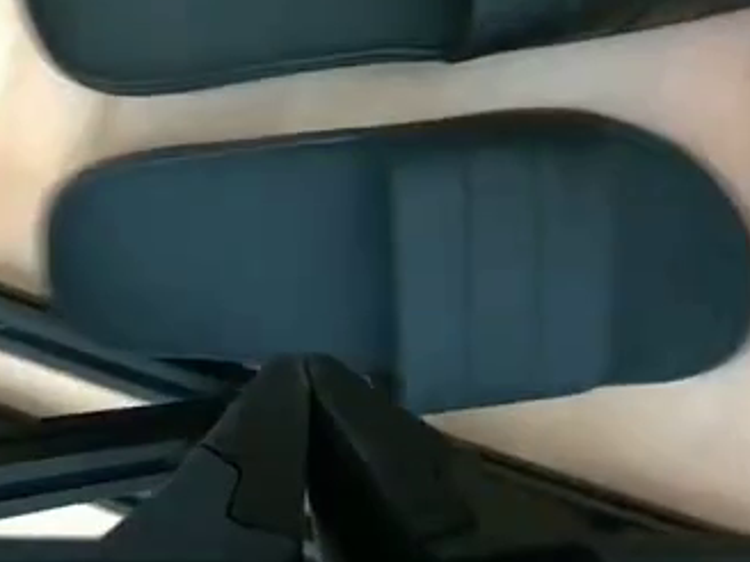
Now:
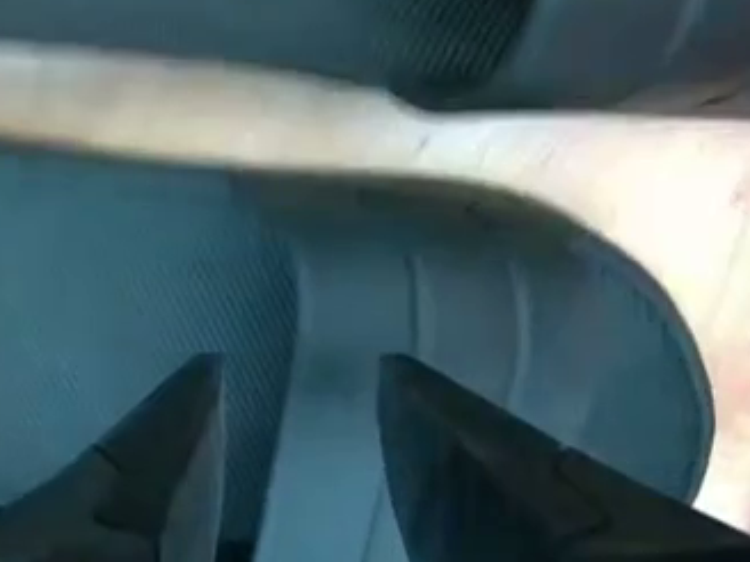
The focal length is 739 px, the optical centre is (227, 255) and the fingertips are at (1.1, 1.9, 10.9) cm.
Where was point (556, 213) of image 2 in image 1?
[591, 115]
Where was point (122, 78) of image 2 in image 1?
[294, 89]
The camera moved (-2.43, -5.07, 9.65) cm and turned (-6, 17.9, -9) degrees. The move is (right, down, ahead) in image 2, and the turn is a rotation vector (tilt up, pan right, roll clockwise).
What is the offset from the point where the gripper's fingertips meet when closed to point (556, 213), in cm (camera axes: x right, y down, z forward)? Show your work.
Same point in image 1: (591, 115)
Lens distortion: small
With the camera's turn undone = (591, 115) rotated by (6, -17.9, 9) degrees = (361, 88)
Disparity in x = 361 − 556 = -195 px
Pixels from centre = 361 − 227 = 134 px
Depth = (focal length × move right − pixels from centre × move ahead) ÷ disparity = (739 × (-2.43) − 134 × 9.65) ÷ (-195) = (-1795.77 − 1293.1) ÷ (-195) = -3088.87 ÷ (-195) = 15.8 cm
Right of the camera = (x − centre x) × depth ÷ focal length = (556 − 227) × 15.8 ÷ 739 = 7.0 cm
Down from the camera = (y − centre y) × depth ÷ focal length = (213 − 255) × 15.8 ÷ 739 = -0.9 cm
From the fingertips = (right, down, depth) − fingertips = (7.0, -0.9, 15.8) − (1.1, 1.9, 10.9) = (5.9, -2.8, 4.9) cm
Between the fingers? no
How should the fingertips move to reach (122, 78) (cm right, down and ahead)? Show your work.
Same point in image 1: (294, 89)
Lens distortion: small
With the camera's turn undone = (294, 89) rotated by (6, -17.9, 9) degrees = (93, -4)
Disparity in y = -4 − 78 = -82 px
Pixels from centre = -4 − 255 = -259 px
Depth = (focal length × move down − pixels from centre × move ahead) ÷ disparity = (739 × (-5.07) − (-259) × 9.65) ÷ (-82) = (-3746.73 − (-2499.35)) ÷ (-82) = -1247.38 ÷ (-82) = 15.2 cm
Right of the camera = (x − centre x) × depth ÷ focal length = (122 − 227) × 15.2 ÷ 739 = -2.2 cm
Down from the camera = (y − centre y) × depth ÷ focal length = (78 − 255) × 15.2 ÷ 739 = -3.6 cm
From the fingertips = (right, down, depth) − fingertips = (-2.2, -3.6, 15.2) − (1.1, 1.9, 10.9) = (-3.3, -5.5, 4.3) cm
Between the fingers? no
